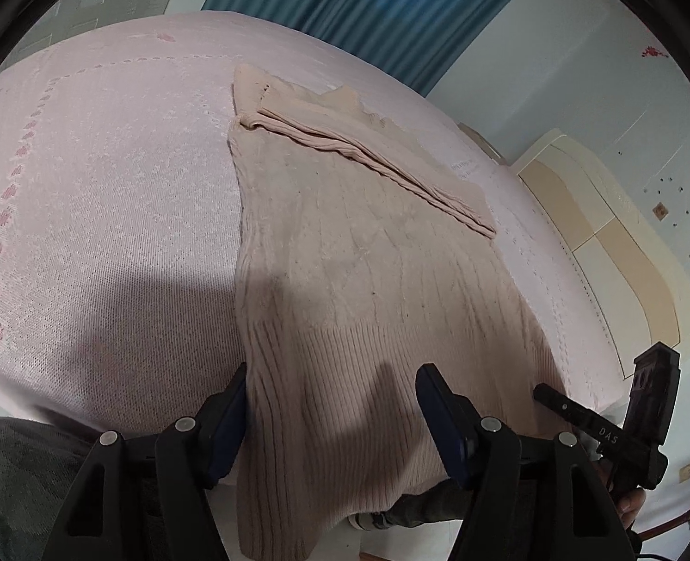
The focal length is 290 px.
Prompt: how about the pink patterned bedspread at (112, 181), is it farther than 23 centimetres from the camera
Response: No.

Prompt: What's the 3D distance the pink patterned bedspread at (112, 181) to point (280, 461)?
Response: 17.7 centimetres

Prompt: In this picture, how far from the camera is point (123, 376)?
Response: Approximately 8.2 centimetres.

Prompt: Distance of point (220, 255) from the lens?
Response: It's about 14.0 centimetres away.

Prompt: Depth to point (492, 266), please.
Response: It's roughly 30.3 centimetres from the lens.

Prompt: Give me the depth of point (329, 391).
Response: Somewhere near 12.1 centimetres.

